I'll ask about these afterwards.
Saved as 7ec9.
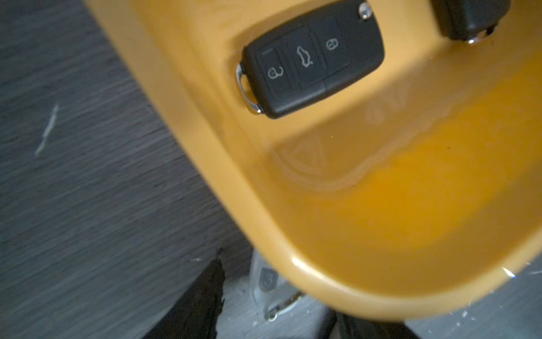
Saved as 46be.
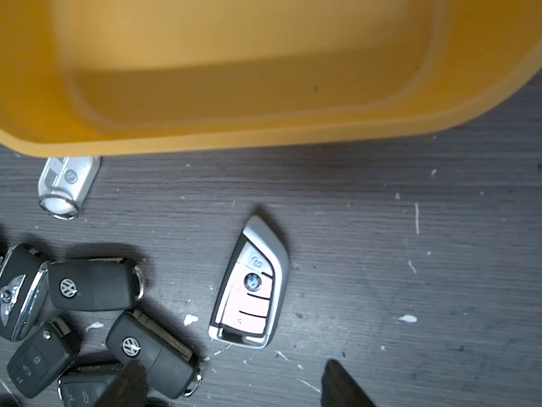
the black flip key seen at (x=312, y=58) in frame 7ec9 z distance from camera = 7.9cm
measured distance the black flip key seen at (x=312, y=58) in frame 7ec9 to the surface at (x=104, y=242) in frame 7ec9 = 12.3cm
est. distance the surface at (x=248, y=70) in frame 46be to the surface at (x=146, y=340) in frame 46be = 16.8cm
